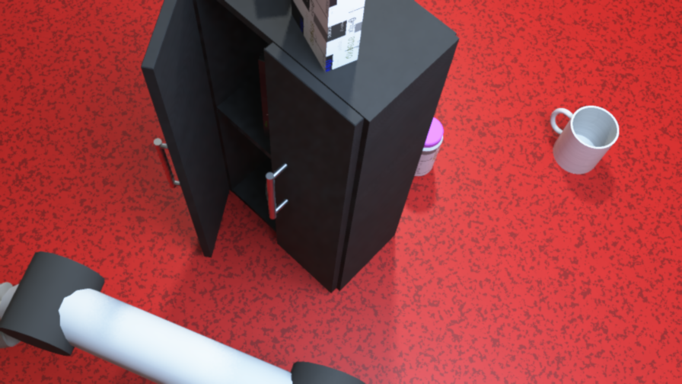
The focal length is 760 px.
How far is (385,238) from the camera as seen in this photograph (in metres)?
1.36

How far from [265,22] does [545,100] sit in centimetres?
86.9

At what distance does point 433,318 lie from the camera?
1.36 m

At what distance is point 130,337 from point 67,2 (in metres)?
0.92

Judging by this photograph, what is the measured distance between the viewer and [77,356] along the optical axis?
4.258 ft

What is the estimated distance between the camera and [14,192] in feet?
4.64

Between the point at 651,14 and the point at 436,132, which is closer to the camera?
the point at 436,132

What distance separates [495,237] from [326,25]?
781 mm

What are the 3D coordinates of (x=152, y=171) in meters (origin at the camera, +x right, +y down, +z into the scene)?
(-0.359, -0.040, 1.447)

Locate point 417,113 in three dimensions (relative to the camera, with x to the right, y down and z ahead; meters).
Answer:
(0.094, -0.097, 0.937)

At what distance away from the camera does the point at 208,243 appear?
1.33 metres

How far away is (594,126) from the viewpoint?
1479mm

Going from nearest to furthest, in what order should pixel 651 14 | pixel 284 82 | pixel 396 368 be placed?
pixel 284 82, pixel 396 368, pixel 651 14

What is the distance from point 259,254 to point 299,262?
0.08 meters

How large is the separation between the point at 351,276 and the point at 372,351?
0.14 meters

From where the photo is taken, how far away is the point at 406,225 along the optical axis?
1.43 metres

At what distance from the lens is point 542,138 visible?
152.2cm

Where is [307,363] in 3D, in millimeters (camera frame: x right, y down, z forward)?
(-41, 209, 924)

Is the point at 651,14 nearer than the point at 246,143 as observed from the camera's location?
No

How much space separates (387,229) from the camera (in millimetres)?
1318

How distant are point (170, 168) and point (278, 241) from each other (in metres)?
0.32

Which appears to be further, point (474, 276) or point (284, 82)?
point (474, 276)

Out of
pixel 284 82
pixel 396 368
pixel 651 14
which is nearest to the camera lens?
pixel 284 82
